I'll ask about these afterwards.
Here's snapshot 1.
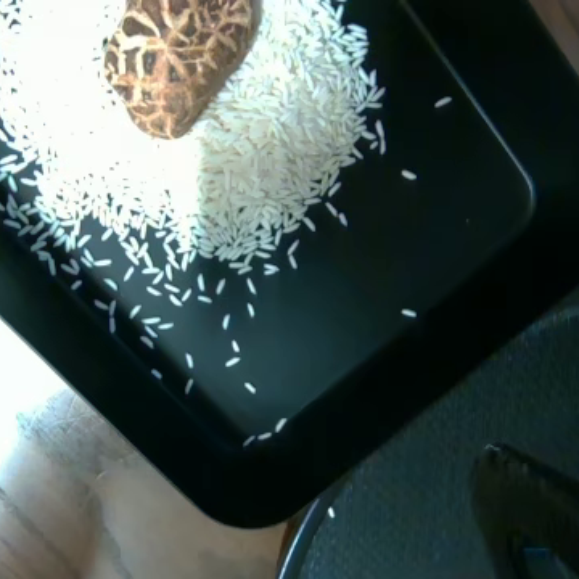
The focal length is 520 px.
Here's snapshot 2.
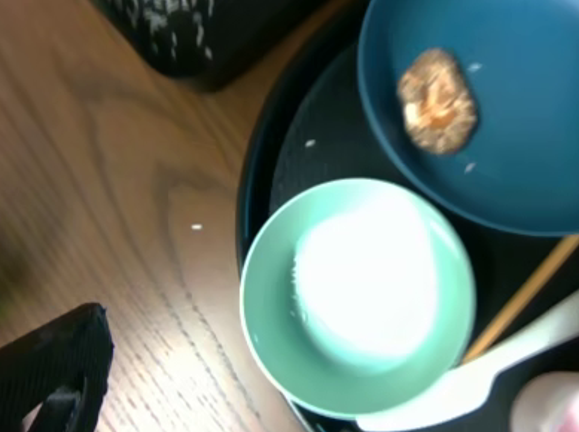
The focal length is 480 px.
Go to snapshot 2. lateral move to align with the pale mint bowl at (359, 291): Right by 0.2 centimeters.
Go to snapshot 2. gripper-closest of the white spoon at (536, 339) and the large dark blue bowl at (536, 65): The white spoon.
